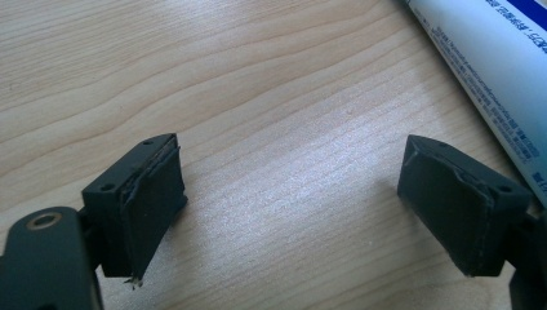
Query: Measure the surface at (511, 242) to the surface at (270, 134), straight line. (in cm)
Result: 8.0 cm
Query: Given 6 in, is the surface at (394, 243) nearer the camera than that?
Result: yes
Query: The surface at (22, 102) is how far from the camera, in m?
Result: 0.118 m
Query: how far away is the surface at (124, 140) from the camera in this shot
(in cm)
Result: 11.2 cm
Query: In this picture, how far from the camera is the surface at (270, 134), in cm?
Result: 11.4 cm
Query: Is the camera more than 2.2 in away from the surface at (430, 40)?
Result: yes
